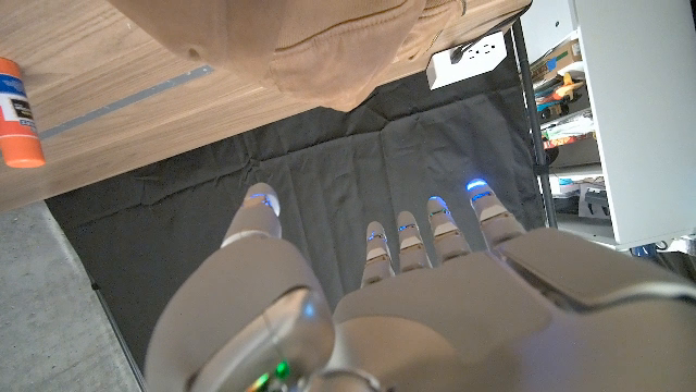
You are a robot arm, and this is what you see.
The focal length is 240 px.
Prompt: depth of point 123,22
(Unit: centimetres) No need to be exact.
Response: The z-distance from the camera to point 123,22 is 25 centimetres.

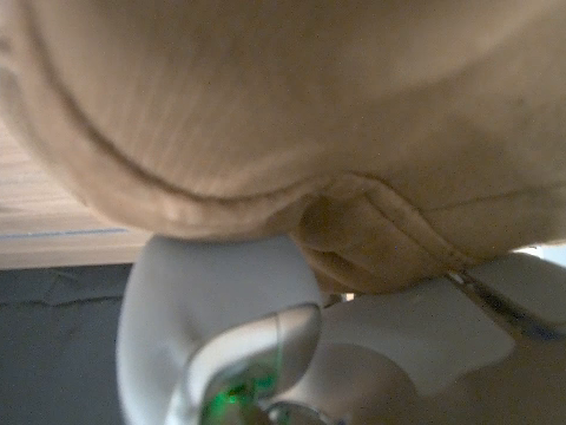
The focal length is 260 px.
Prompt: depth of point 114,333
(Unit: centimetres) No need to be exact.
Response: The z-distance from the camera to point 114,333 is 69 centimetres.

